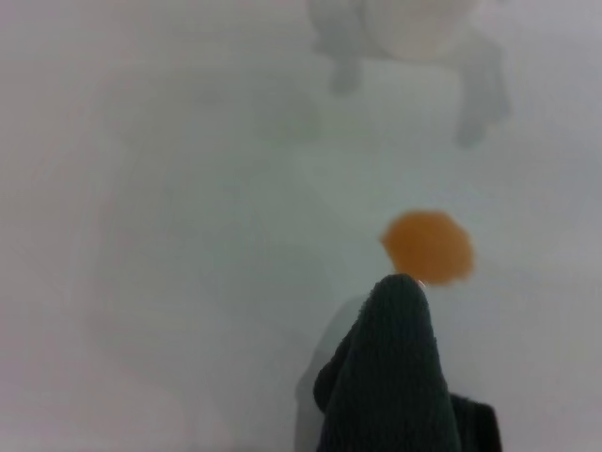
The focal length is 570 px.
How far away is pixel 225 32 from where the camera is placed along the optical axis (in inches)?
12.10

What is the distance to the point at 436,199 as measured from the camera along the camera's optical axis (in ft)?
0.895

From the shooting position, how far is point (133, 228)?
9.86 inches

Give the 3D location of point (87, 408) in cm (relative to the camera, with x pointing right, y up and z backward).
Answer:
(-7.7, -6.7, -21.5)

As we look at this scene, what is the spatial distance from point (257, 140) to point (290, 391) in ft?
0.394

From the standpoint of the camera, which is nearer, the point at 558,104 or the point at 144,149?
the point at 144,149

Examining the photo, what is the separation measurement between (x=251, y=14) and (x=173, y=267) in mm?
154

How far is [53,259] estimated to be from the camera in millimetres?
240

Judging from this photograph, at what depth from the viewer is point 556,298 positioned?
0.255m

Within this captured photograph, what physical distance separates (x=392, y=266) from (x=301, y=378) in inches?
2.55

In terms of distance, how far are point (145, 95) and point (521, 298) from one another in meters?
0.200

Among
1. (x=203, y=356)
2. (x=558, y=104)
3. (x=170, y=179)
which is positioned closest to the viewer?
(x=203, y=356)

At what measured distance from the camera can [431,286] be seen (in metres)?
0.252

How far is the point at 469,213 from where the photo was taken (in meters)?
0.271

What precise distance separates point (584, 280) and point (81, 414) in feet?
0.719

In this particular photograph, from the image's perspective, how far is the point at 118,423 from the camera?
0.214m

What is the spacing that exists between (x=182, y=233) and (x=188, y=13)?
0.132m

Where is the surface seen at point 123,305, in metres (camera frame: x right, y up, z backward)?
(-0.070, -0.031, -0.234)

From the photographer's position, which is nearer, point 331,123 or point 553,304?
point 553,304

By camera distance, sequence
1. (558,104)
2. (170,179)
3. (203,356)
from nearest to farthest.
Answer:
1. (203,356)
2. (170,179)
3. (558,104)

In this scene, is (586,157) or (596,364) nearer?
(596,364)

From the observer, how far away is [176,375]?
8.82 inches

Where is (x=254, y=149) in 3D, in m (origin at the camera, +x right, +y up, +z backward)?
(-0.019, 0.038, -0.276)
